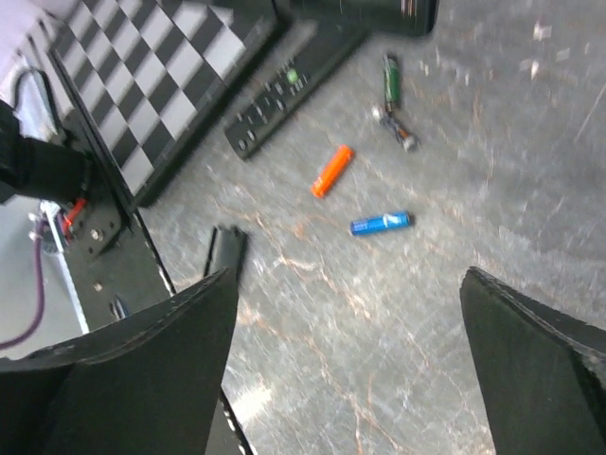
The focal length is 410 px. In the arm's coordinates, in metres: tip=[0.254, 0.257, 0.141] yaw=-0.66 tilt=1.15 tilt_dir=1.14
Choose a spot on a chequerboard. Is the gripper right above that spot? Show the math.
Chequerboard: pixel (152, 56)
Where the gripper would land: (440, 292)
Offset right in the picture ≈ -0.278 m
Offset up in the picture ≈ 0.242 m
Picture right, in the arm's axes = (cos(yaw), sin(yaw)) = (cos(-0.66), sin(-0.66)) = (0.790, -0.613)
Picture up, in the arm's axes = (-sin(yaw), cos(yaw)) = (0.613, 0.790)
Move = offset right × picture right + offset up × picture up = -0.278 × (0.790, -0.613) + 0.242 × (0.613, 0.790) = (-0.071, 0.362) m
New position = tip + move = (0.254, 0.257) + (-0.071, 0.362) = (0.183, 0.619) m
Length of the move = √((-0.071)² + 0.362²) = 0.369 m
Lined up (within 0.02 m)? 0.369 ≥ 0.02, so no
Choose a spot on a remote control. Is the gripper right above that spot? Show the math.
Remote control: pixel (336, 40)
Where the gripper would land: (440, 292)
Offset right in the picture ≈ -0.069 m
Offset up in the picture ≈ 0.196 m
Picture right, in the arm's axes = (cos(yaw), sin(yaw)) = (cos(-0.66), sin(-0.66)) = (0.790, -0.613)
Picture up, in the arm's axes = (-sin(yaw), cos(yaw)) = (0.613, 0.790)
Move = offset right × picture right + offset up × picture up = -0.069 × (0.790, -0.613) + 0.196 × (0.613, 0.790) = (0.066, 0.197) m
New position = tip + move = (0.254, 0.257) + (0.066, 0.197) = (0.320, 0.454) m
Length of the move = √(0.066² + 0.197²) = 0.208 m
Lined up (within 0.02 m)? 0.208 ≥ 0.02, so no
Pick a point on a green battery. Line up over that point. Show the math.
Green battery: pixel (389, 61)
Where the gripper would land: (440, 292)
Offset right in the picture ≈ -0.026 m
Offset up in the picture ≈ 0.167 m
Picture right, in the arm's axes = (cos(yaw), sin(yaw)) = (cos(-0.66), sin(-0.66)) = (0.790, -0.613)
Picture up, in the arm's axes = (-sin(yaw), cos(yaw)) = (0.613, 0.790)
Move = offset right × picture right + offset up × picture up = -0.026 × (0.790, -0.613) + 0.167 × (0.613, 0.790) = (0.082, 0.148) m
New position = tip + move = (0.254, 0.257) + (0.082, 0.148) = (0.336, 0.405) m
Length of the move = √(0.082² + 0.148²) = 0.169 m
Lined up to begin with (within 0.02 m)? 0.169 ≥ 0.02, so no
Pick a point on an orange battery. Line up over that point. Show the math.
Orange battery: pixel (333, 168)
Where the gripper would land: (440, 292)
Offset right in the picture ≈ -0.074 m
Offset up in the picture ≈ 0.093 m
Picture right, in the arm's axes = (cos(yaw), sin(yaw)) = (cos(-0.66), sin(-0.66)) = (0.790, -0.613)
Picture up, in the arm's axes = (-sin(yaw), cos(yaw)) = (0.613, 0.790)
Move = offset right × picture right + offset up × picture up = -0.074 × (0.790, -0.613) + 0.093 × (0.613, 0.790) = (-0.001, 0.119) m
New position = tip + move = (0.254, 0.257) + (-0.001, 0.119) = (0.253, 0.376) m
Length of the move = √((-0.001)² + 0.119²) = 0.119 m
Lined up to begin with (within 0.02 m)? 0.119 ≥ 0.02, so no
